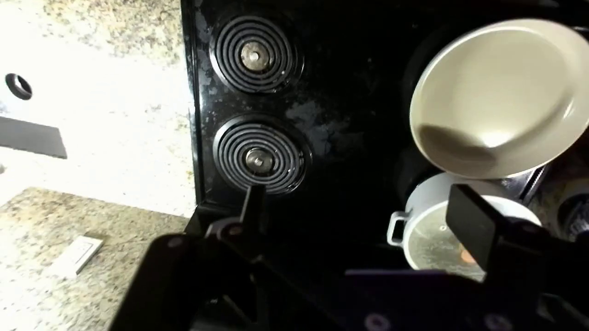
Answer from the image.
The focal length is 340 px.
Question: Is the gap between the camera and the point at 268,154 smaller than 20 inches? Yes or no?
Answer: no

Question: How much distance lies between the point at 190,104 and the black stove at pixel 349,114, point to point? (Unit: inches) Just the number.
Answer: 13.3

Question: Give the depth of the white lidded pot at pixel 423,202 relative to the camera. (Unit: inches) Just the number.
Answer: 26.4

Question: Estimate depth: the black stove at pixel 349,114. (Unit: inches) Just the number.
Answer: 26.7

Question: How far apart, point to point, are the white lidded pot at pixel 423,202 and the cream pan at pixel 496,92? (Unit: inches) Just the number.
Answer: 9.5

